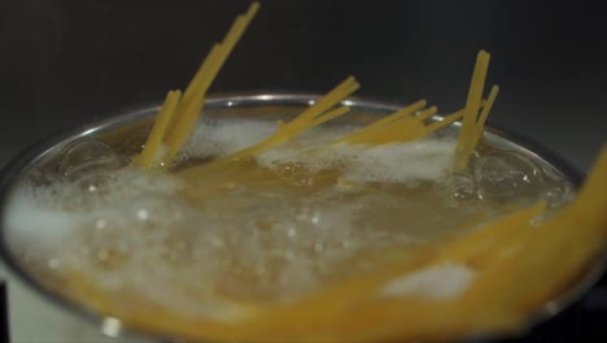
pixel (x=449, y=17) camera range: 560 mm.
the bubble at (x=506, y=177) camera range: 467 mm.
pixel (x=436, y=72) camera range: 574 mm.
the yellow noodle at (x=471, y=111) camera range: 467 mm.
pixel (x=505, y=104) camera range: 587 mm.
